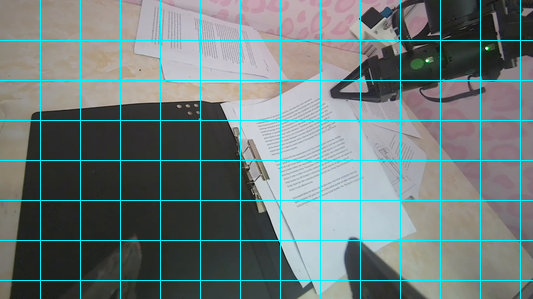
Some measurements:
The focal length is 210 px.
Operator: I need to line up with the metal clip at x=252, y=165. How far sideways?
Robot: 0.8 inches to the right
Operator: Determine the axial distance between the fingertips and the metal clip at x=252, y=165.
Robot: ~8.6 inches
